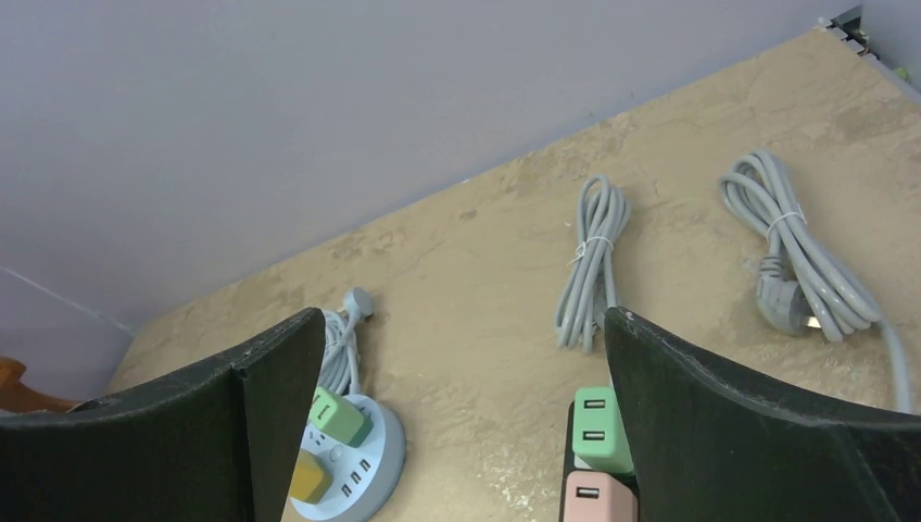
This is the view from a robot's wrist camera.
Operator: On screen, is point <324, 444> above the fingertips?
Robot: no
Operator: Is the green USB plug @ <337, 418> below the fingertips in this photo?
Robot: yes
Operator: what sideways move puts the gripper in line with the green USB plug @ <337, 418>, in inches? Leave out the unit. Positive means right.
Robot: -4.1
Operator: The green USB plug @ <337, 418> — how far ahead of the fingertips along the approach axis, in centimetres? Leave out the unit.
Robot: 6.1
